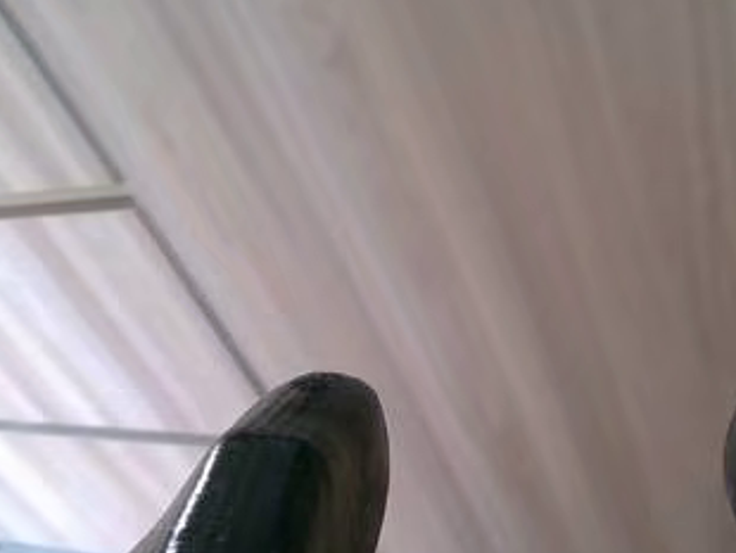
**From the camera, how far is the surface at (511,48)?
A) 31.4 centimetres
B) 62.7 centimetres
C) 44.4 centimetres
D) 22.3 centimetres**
C

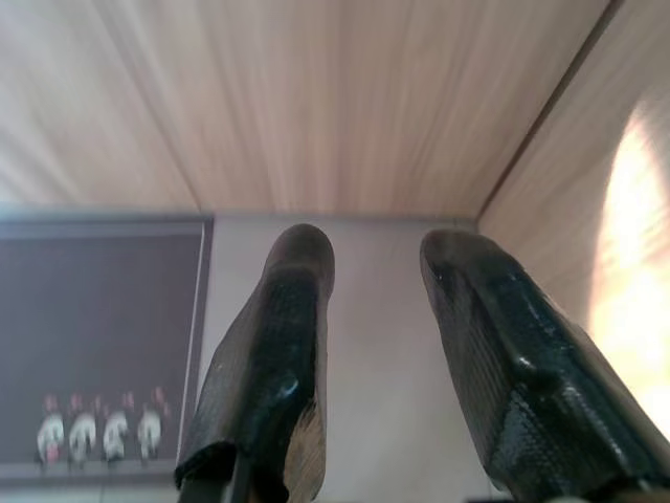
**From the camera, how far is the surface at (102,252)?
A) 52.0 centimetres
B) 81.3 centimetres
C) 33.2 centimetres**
B

